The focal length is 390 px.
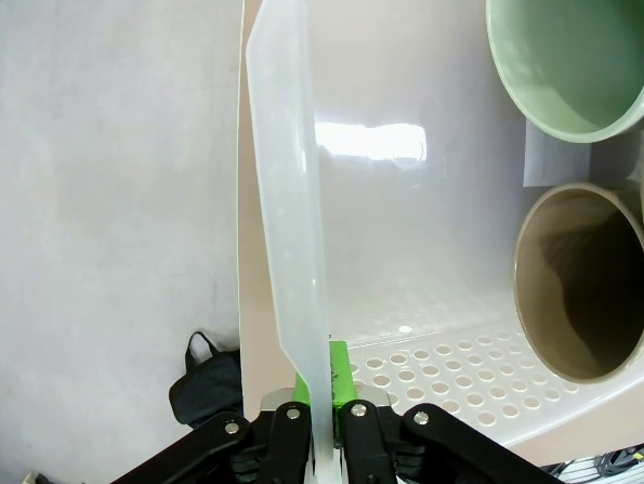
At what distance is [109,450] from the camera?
1.635 m

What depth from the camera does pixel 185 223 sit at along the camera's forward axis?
3.780 feet

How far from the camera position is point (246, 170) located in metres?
0.214

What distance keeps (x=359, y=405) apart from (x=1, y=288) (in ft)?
5.994

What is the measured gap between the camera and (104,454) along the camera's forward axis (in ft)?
5.429

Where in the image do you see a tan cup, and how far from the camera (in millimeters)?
[585,283], 179 millimeters

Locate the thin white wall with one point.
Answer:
(286,201)

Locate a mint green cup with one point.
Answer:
(574, 62)

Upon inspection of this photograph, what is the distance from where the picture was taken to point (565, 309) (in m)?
0.177

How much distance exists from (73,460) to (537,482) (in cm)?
257.1

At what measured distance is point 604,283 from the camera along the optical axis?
0.580 ft

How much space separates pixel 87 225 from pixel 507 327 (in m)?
1.315

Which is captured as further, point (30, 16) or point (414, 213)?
point (30, 16)

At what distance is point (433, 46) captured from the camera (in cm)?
18.5

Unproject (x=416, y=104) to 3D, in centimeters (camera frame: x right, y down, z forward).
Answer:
(5.0, -7.3, 19.5)

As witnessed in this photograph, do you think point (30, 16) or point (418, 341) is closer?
point (418, 341)

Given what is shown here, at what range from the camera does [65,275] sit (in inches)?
48.67

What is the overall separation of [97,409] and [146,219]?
1.048m

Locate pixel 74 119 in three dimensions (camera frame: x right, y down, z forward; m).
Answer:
(-0.788, -0.396, 1.034)

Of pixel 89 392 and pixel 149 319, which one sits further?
pixel 89 392
